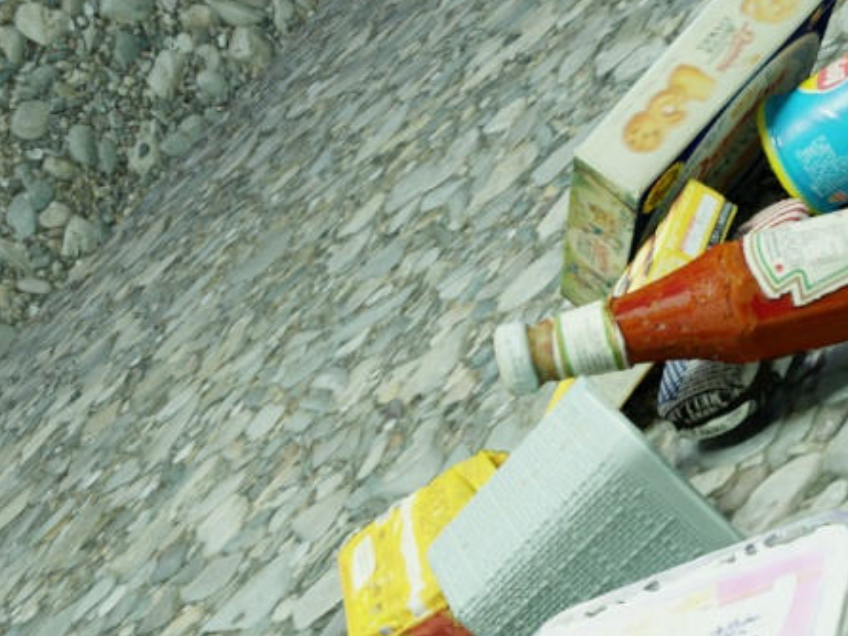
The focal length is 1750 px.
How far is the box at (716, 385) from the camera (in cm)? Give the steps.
Endpoints: (809, 209), (686, 437)
Physical size ≈ 13.1 cm
Size in the image = √((809 - 686)² + (437 - 209)²) = 259 px
Distance = focal length · physical size / size in the image = 1750 · 13.1 / 259 = 88.5 cm
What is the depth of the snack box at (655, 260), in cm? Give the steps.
Endpoints: (688, 182), (554, 406)
Physical size ≈ 13.6 cm
Size in the image = √((688 - 554)² + (406 - 182)²) = 261 px
Distance = focal length · physical size / size in the image = 1750 · 13.6 / 261 = 91.2 cm
